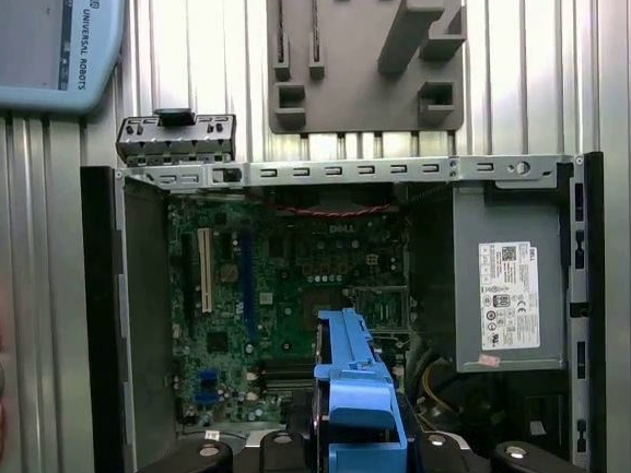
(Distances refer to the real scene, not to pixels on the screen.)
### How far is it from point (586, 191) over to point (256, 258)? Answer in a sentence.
The Euclidean distance from point (586, 191) to point (256, 258) measures 30 centimeters.

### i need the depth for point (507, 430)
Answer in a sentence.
Seen from the camera, point (507, 430) lies at a depth of 45 centimeters.

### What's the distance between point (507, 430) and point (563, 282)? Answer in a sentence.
A straight line from point (507, 430) to point (563, 282) would be 22 centimeters long.

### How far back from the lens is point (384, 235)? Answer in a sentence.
The range from the camera to point (384, 235) is 45 centimeters.

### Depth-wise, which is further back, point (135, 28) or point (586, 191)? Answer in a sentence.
Between point (135, 28) and point (586, 191), the greater distance from the camera belongs to point (135, 28).

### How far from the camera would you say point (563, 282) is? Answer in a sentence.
The distance from the camera to point (563, 282) is 31 centimeters.

